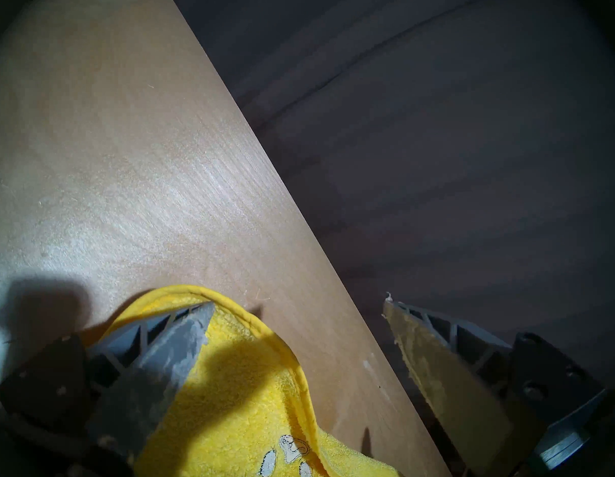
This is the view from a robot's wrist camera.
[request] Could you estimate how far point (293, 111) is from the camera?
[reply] About 756 mm
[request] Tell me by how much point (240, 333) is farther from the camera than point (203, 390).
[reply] About 33 mm
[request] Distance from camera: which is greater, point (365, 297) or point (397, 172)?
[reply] Point (365, 297)
